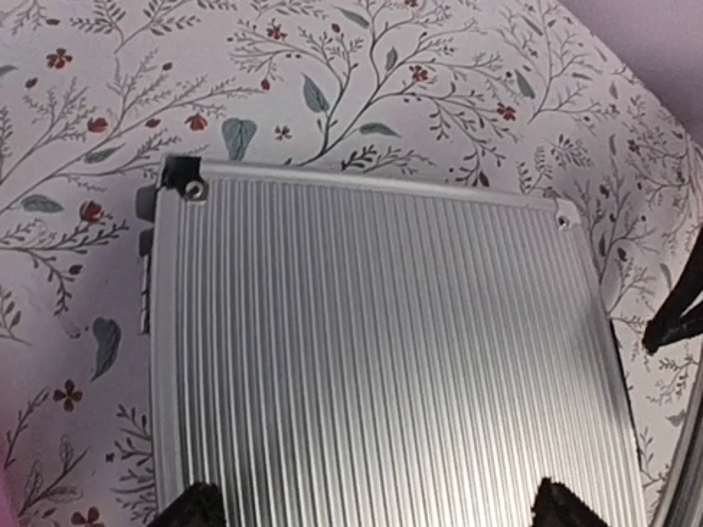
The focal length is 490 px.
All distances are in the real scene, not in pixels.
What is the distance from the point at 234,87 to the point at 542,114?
9.69 inches

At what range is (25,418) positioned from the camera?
0.557 feet

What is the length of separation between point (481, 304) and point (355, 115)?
156 mm

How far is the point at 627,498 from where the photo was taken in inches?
7.05

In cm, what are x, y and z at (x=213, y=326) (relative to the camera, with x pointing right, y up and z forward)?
(-4.5, -2.0, 15.6)

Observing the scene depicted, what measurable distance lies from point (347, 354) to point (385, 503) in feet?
0.173

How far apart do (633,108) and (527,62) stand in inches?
5.79

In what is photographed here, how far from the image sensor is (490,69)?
14.49 inches

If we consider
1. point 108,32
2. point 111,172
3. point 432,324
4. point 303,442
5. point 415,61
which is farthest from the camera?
point 415,61

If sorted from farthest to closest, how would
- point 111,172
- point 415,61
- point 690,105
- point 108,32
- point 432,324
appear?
1. point 690,105
2. point 415,61
3. point 108,32
4. point 111,172
5. point 432,324

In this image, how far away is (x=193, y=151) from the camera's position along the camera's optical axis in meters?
0.247

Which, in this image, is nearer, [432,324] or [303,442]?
[303,442]

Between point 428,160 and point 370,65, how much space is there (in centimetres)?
8.2

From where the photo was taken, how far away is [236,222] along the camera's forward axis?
17.5 cm

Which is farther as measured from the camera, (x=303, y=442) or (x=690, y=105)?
(x=690, y=105)

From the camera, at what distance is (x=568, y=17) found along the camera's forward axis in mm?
475

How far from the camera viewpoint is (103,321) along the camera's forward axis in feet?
0.652

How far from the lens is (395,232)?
195mm

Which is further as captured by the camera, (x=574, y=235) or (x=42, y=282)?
(x=574, y=235)

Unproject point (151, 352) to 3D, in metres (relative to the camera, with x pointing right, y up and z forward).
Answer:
(-0.063, -0.028, 0.146)

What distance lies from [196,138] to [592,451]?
24.9 centimetres

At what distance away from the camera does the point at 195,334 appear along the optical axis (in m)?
0.153

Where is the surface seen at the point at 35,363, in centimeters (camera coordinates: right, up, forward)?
(-13.7, -4.3, 18.0)
